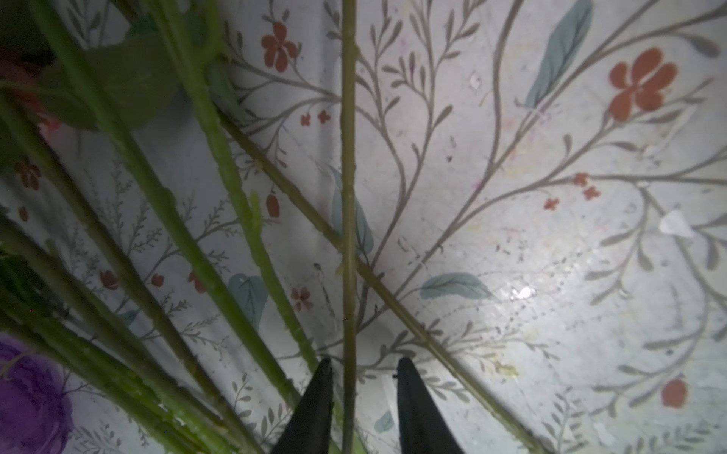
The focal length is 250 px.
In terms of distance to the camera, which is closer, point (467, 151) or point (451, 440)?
point (451, 440)

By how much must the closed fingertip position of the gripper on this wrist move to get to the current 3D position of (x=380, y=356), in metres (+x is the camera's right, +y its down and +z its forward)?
(0.008, -0.001, 0.012)

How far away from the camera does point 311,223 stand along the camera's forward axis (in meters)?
0.10

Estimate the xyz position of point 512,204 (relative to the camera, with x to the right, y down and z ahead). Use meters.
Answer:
(0.048, -0.007, 0.082)

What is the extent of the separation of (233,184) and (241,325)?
61 mm

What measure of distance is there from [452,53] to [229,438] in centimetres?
19.0

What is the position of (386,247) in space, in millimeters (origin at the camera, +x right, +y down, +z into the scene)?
(8, 7, 94)

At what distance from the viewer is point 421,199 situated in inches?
3.45

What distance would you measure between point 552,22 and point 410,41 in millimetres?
38

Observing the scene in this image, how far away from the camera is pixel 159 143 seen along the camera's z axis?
10.4 cm

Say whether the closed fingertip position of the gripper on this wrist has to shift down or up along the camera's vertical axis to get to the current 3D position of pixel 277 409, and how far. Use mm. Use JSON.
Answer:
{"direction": "down", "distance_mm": 33}

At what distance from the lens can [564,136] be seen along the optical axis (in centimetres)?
7.5

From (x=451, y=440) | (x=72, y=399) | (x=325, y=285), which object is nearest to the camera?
(x=451, y=440)

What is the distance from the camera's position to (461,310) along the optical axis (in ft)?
0.31

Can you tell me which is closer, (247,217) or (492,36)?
(492,36)

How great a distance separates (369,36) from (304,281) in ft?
0.28

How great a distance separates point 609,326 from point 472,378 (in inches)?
1.91

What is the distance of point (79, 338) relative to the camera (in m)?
0.14

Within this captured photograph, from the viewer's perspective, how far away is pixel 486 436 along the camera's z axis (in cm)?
10.4

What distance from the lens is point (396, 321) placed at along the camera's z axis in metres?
0.10

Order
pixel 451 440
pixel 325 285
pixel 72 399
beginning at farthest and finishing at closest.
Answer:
pixel 72 399 > pixel 325 285 > pixel 451 440

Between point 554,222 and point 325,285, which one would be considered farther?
point 325,285

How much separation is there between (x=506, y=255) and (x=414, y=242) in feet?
0.10

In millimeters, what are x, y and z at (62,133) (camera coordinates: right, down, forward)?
(-134, -39, 113)

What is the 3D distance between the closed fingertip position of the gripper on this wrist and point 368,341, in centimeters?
1.3

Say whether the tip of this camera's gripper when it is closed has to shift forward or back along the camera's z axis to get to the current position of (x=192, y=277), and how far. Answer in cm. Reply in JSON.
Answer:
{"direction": "forward", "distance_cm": 2.3}

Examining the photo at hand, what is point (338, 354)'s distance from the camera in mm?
110
